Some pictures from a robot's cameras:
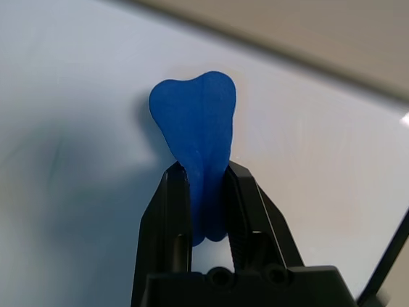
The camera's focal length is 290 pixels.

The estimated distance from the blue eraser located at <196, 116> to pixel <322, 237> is 9.6 cm.
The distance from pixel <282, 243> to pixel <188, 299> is 3.4 cm.
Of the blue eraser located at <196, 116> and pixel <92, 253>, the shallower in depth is the blue eraser located at <196, 116>.
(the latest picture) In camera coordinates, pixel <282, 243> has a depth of 8.1 cm.
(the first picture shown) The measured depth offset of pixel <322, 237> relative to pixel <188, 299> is 9.4 cm.
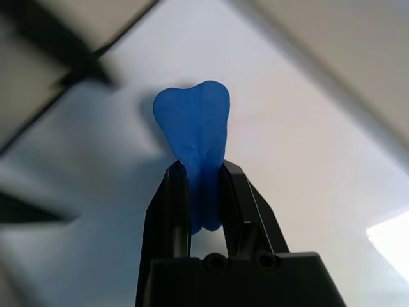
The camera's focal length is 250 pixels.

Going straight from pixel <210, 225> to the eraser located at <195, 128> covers 5.1 cm.
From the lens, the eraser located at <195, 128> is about 11.8 cm away.
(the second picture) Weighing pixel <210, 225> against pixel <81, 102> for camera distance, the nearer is pixel <210, 225>.
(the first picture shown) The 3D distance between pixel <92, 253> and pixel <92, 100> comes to 9.3 cm.
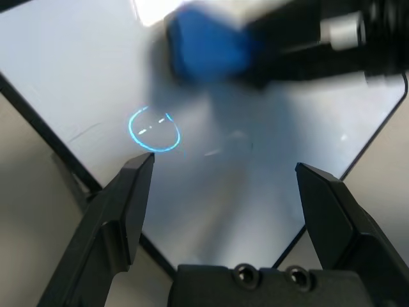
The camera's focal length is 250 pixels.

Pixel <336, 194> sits 9.4 cm from the camera.
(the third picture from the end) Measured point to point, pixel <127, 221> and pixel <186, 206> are 9.1 cm apart.
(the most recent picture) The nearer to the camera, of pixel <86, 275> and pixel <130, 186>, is pixel <86, 275>.
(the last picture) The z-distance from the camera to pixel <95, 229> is 7.3 cm.
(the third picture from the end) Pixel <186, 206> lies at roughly 9.0 cm from the camera.
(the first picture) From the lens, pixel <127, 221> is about 16.9 cm away.
